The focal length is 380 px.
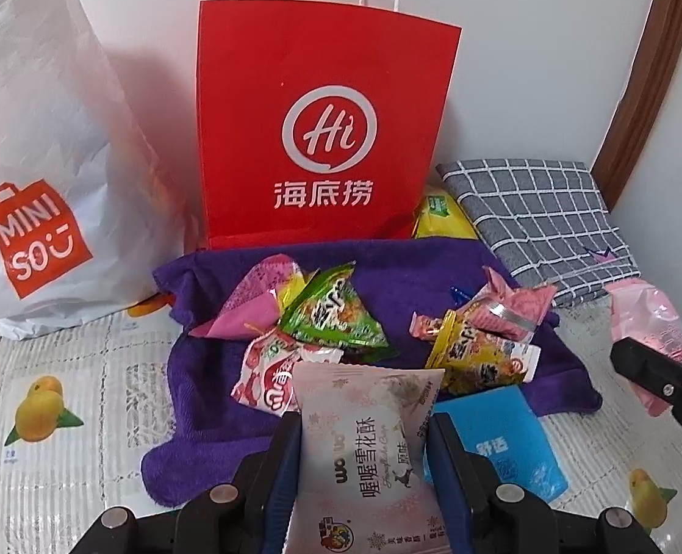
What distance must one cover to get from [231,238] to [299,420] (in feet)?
0.920

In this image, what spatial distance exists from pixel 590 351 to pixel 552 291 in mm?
111

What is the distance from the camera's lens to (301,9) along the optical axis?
0.236 meters

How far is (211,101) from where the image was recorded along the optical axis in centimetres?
26.5

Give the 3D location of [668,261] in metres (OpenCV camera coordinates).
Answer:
(0.601, -0.055, 0.498)

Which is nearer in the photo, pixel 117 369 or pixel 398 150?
pixel 117 369

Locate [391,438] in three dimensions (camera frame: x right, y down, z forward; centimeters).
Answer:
(1.4, 4.5, 9.8)

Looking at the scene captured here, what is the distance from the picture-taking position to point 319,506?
0.087m

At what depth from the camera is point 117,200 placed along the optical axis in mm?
256

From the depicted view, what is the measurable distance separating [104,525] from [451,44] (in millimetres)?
385

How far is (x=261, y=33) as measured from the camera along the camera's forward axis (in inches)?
9.45

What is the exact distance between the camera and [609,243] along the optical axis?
50.9 cm

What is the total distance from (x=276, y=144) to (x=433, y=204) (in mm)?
221

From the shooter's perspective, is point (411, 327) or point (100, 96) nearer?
point (100, 96)

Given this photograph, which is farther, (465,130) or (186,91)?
(465,130)

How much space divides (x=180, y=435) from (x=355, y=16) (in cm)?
32.9

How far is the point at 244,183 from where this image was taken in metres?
0.324

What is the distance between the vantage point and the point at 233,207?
336 mm

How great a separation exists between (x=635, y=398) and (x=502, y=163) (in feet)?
1.187

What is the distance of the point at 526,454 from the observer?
0.191m

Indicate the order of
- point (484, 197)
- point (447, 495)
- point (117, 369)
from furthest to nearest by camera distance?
point (484, 197) → point (117, 369) → point (447, 495)

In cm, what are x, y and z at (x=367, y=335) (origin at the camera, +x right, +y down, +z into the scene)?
(1.8, 3.9, 25.1)

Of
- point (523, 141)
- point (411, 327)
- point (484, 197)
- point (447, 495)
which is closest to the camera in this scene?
point (447, 495)
